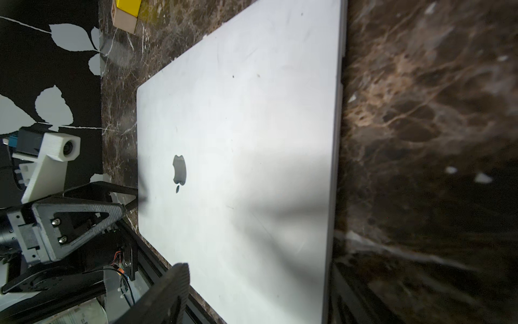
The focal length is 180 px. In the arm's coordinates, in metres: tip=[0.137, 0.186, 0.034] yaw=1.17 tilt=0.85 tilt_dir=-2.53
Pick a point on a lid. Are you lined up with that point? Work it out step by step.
Lid: pixel (252, 141)
Going straight down, the gripper lands at: (279, 256)
Gap right in the picture ≈ -0.022 m
Gap up in the picture ≈ 0.065 m
Picture right, in the arm's axes = (cos(yaw), sin(yaw)) = (cos(1.17), sin(1.17)) = (0.390, 0.921)
Picture up, in the arm's axes = (-sin(yaw), cos(yaw)) = (-0.921, 0.390)
Move = gap right × picture right + gap up × picture up = -0.022 × (0.390, 0.921) + 0.065 × (-0.921, 0.390) = (-0.068, 0.005) m
Target = tip + move = (0.137, 0.186) + (-0.068, 0.005) = (0.069, 0.191) m
Distance to move = √((-0.068)² + 0.005²) = 0.068 m
Lined up (within 0.02 m)? 0.068 ≥ 0.02, so no
